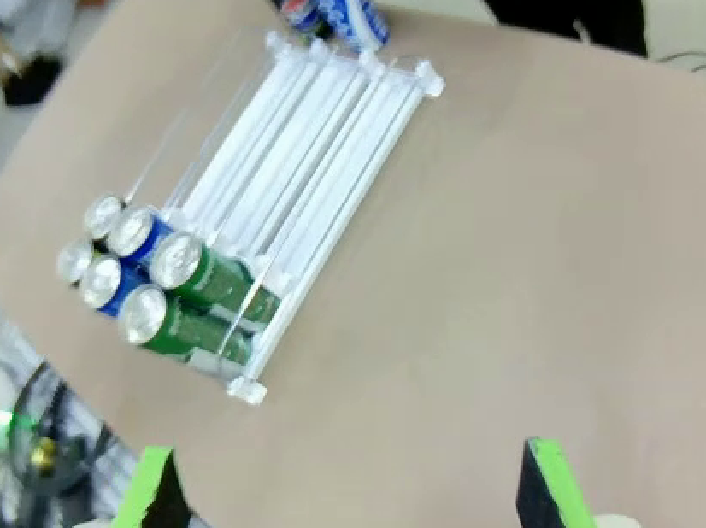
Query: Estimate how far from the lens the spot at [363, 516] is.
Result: 49.9 cm
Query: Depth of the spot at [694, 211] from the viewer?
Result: 47.3 cm
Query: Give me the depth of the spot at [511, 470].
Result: 46.3 cm
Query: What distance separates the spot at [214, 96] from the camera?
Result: 78.3 cm
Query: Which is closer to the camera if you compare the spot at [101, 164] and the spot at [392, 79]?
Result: The spot at [392, 79]
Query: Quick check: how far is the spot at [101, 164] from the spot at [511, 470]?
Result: 68.9 cm
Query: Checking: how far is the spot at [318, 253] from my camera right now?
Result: 60.6 cm
